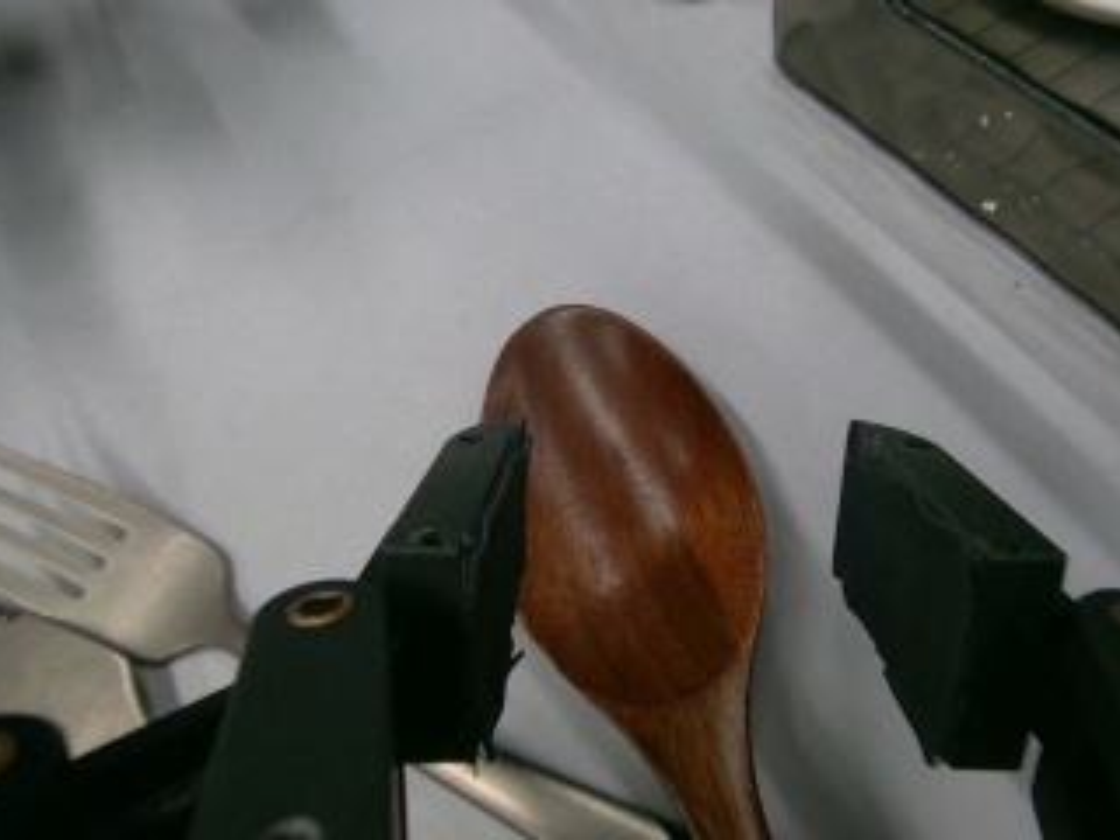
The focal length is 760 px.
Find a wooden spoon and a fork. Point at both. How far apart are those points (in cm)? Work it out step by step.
Wooden spoon: pixel (642, 586), depth ≈ 9.3 cm
Fork: pixel (141, 593), depth ≈ 13.4 cm
Offset in the image plane ≈ 8.8 cm
Depth offset = 13.4 − 9.3 = 4.1 cm
Straight-line distance = √(offset in the image plane² + depth offset²) = √(8.8² + 4.1²) = 9.7 cm
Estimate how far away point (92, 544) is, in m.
0.141
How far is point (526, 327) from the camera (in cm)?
12.8
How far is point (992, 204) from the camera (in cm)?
13.5
